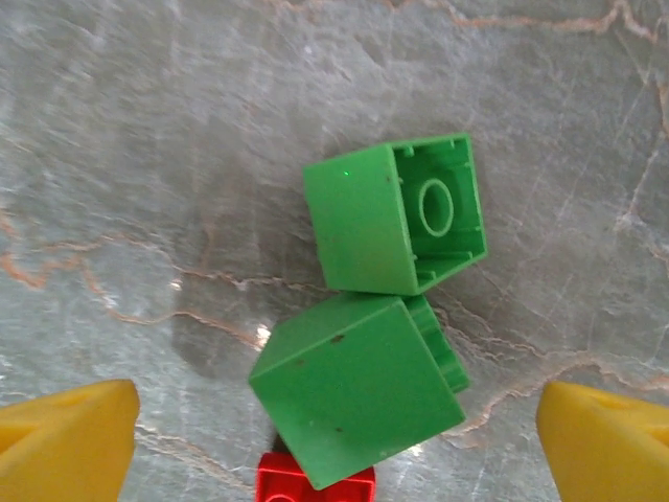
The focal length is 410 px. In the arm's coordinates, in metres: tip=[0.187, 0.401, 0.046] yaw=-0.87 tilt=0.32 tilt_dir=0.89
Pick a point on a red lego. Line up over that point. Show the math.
Red lego: pixel (282, 480)
Spot straight below the gripper: (340, 401)
Offset right in the image ≈ -0.016 m
Offset up in the image ≈ -0.030 m
Image right, in the arm's axes = (cos(yaw), sin(yaw)) = (cos(-0.87), sin(-0.87)) = (0.645, -0.764)
Image up, in the arm's axes = (-sin(yaw), cos(yaw)) = (0.764, 0.645)
Move = offset right * image right + offset up * image up = -0.016 * (0.645, -0.764) + (-0.030) * (0.764, 0.645) = (-0.033, -0.007) m
Target = tip + move = (0.187, 0.401) + (-0.033, -0.007) = (0.154, 0.394) m
Length of the move = sqrt((-0.033)^2 + (-0.007)^2) = 0.034 m
Lined up to begin with (within 0.02 m)? 0.034 >= 0.02, so no
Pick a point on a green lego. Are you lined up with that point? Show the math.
Green lego: pixel (395, 206)
Spot straight below the gripper: (340, 401)
Offset right in the image ≈ 0.011 m
Offset up in the image ≈ 0.044 m
Image right, in the arm's axes = (cos(yaw), sin(yaw)) = (cos(-0.87), sin(-0.87)) = (0.645, -0.764)
Image up, in the arm's axes = (-sin(yaw), cos(yaw)) = (0.764, 0.645)
Move = offset right * image right + offset up * image up = 0.011 * (0.645, -0.764) + 0.044 * (0.764, 0.645) = (0.041, 0.020) m
Target = tip + move = (0.187, 0.401) + (0.041, 0.020) = (0.228, 0.421) m
Length of the move = sqrt(0.041^2 + 0.020^2) = 0.046 m
Lined up (within 0.02 m)? 0.046 >= 0.02, so no
